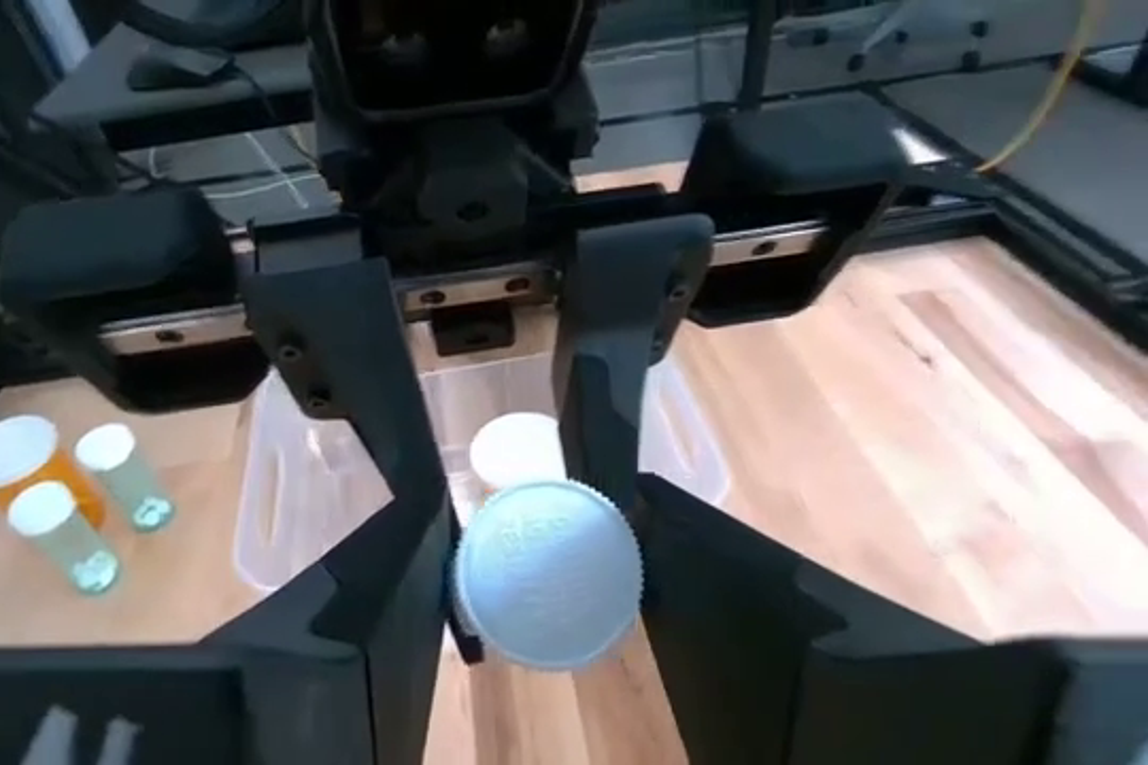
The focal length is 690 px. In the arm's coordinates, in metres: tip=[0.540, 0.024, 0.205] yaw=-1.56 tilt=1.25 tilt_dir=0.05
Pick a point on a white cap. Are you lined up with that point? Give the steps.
White cap: pixel (549, 574)
Spot straight below the gripper: below the image
Error right in the image: about -0.001 m
Error up in the image: about -0.020 m (measured in the arm's xy plane; from this camera angle, the point appears above the landing spot)
Image right, in the arm's axes = (cos(yaw), sin(yaw)) = (cos(-1.56), sin(-1.56)) = (0.011, -1.000)
Image up, in the arm's axes = (-sin(yaw), cos(yaw)) = (1.000, 0.011)
Move = error right * image right + error up * image up = -0.001 * (0.011, -1.000) + (-0.020) * (1.000, 0.011) = (-0.020, 0.001) m
Target = tip + move = (0.540, 0.024) + (-0.020, 0.001) = (0.520, 0.025) m
Distance to move = sqrt((-0.020)^2 + 0.001^2) = 0.02002 m
Lined up (within 0.02 m)? 0.02002 >= 0.02, so no
